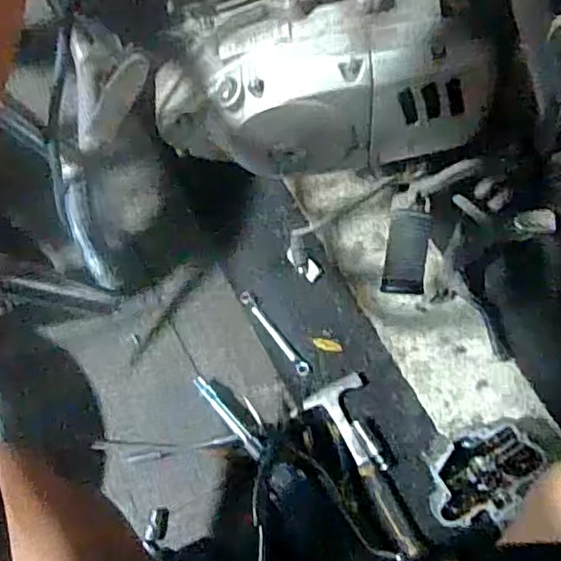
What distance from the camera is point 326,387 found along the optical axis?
2.876 ft

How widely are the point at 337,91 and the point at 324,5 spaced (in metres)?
0.067

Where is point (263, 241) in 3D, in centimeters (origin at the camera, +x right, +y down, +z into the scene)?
(-2.7, -6.0, 97.5)

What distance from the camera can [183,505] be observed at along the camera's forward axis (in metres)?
0.816

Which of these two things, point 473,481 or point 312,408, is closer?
point 473,481

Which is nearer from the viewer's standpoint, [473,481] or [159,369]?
[473,481]

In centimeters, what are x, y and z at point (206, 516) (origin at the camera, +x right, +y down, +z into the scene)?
(-10.3, 32.9, 80.8)

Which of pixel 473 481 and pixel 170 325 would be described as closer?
pixel 473 481

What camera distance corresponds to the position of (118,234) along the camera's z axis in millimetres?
976

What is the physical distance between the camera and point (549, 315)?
886mm

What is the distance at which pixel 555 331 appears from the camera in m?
0.885

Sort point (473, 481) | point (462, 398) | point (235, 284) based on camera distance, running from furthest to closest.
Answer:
point (235, 284), point (462, 398), point (473, 481)

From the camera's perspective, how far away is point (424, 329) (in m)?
0.903

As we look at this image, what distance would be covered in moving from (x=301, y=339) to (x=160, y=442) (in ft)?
0.852

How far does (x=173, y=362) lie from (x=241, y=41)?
51.8cm

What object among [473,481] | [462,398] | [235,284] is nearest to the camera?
[473,481]

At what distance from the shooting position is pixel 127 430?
2.812ft

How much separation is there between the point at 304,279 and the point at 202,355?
0.642ft

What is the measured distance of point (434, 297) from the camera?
913mm

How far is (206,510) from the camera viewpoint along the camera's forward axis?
31.97 inches

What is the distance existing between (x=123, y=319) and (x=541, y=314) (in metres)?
0.630

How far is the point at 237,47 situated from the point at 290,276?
463 mm

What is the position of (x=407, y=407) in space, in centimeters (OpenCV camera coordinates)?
(18.3, 18.4, 85.7)
